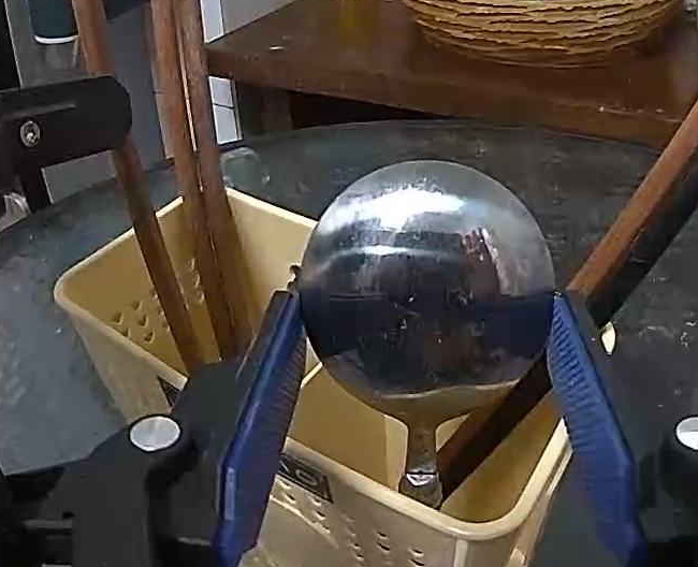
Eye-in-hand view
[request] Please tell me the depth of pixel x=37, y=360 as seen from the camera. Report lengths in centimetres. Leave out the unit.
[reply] 38.0
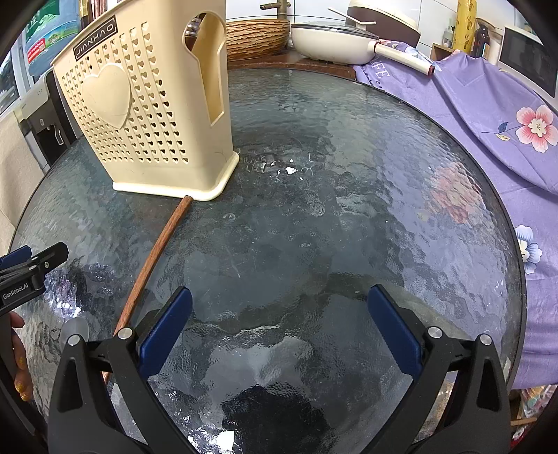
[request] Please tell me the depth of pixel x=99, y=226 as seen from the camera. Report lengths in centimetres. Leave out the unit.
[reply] 14.8
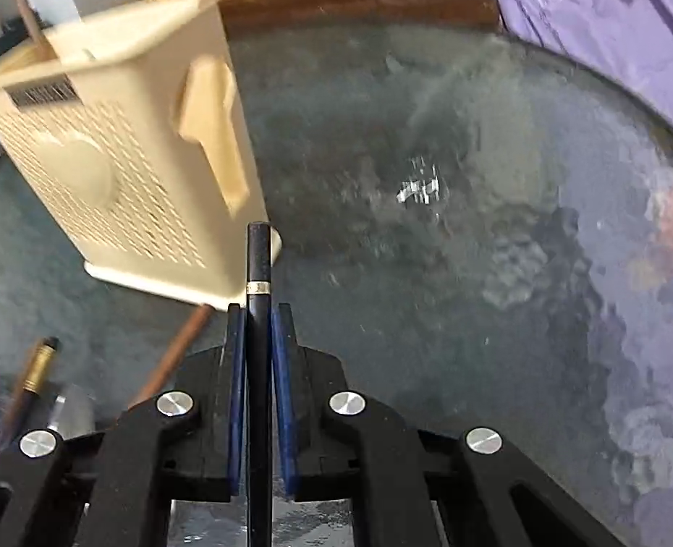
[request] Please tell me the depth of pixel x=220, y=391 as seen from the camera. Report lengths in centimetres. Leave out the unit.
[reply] 8.4
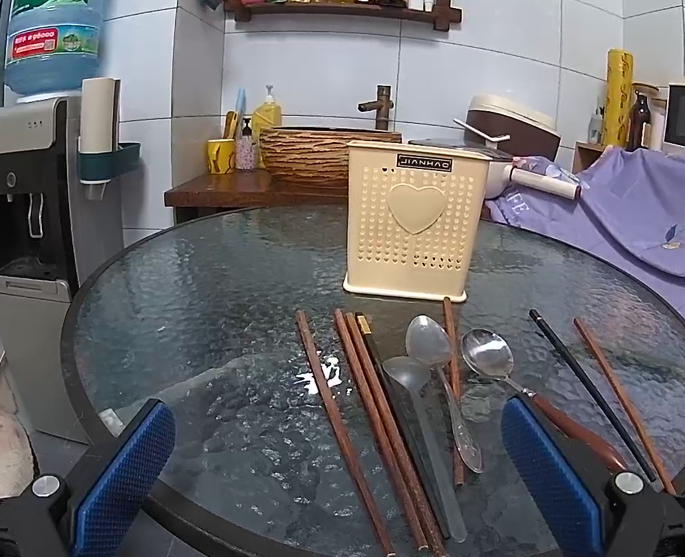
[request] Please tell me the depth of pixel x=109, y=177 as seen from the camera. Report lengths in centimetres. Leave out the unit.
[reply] 77.4
